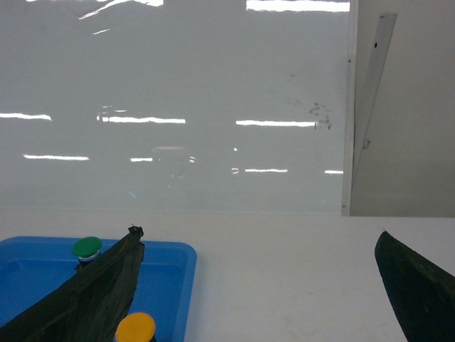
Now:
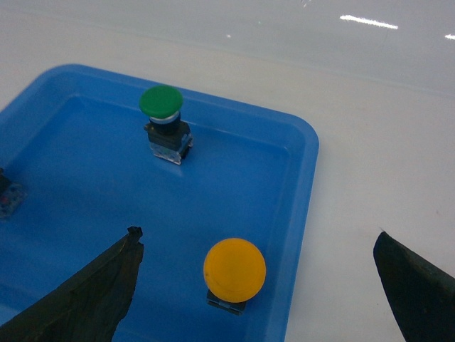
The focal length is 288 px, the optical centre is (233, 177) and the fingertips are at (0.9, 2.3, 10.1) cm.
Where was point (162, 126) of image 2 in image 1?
[88, 262]
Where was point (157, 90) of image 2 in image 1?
[84, 240]
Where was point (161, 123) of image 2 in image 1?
[87, 260]
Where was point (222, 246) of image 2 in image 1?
[128, 318]
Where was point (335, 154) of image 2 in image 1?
[213, 262]
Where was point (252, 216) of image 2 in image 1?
[156, 315]
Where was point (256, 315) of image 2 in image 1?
out of view
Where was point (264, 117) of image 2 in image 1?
[160, 246]
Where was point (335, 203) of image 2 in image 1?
[214, 293]
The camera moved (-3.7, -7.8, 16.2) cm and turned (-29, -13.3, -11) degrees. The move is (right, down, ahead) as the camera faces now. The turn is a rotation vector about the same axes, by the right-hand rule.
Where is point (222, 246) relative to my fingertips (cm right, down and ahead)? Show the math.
In image 1: (128, 318)
Lens distortion: small
Corrected for the turn = (128, 318) rotated by (29, 13.3, 11) degrees = (197, 146)
Disparity in y = 146 − 246 = -100 px
Pixels from centre = 146 − 177 = -31 px
Depth = (focal length × move down − pixels from centre × move ahead) / disparity = (288 × (-7.8) − (-31) × 16.2) / (-100) = (-2246.4 − (-502.2)) / (-100) = -1744.2 / (-100) = 17.4 cm
Right of the camera = (x − centre x) × depth / focal length = (222 − 233) × 17.4 / 288 = -0.7 cm
Down from the camera = (y − centre y) × depth / focal length = (246 − 177) × 17.4 / 288 = 4.2 cm
Offset = (right, down, depth) − fingertips = (-0.7, 4.2, 17.4) − (0.9, 2.3, 10.1) = (-1.6, 1.9, 7.3) cm
If I closed now, would that point be between the fingertips? no
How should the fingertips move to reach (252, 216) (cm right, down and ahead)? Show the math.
In image 1: (156, 315)
Lens distortion: small
Corrected for the turn = (156, 315) rotated by (29, 13.3, 11) degrees = (221, 149)
Disparity in y = 149 − 216 = -67 px
Pixels from centre = 149 − 177 = -28 px
Depth = (focal length × move down − pixels from centre × move ahead) / disparity = (288 × (-7.8) − (-28) × 16.2) / (-67) = (-2246.4 − (-453.6)) / (-67) = -1792.8 / (-67) = 26.8 cm
Right of the camera = (x − centre x) × depth / focal length = (252 − 233) × 26.8 / 288 = 1.8 cm
Down from the camera = (y − centre y) × depth / focal length = (216 − 177) × 26.8 / 288 = 3.6 cm
Offset = (right, down, depth) − fingertips = (1.8, 3.6, 26.8) − (0.9, 2.3, 10.1) = (0.9, 1.3, 16.7) cm
If I closed now, would that point be between the fingertips? no
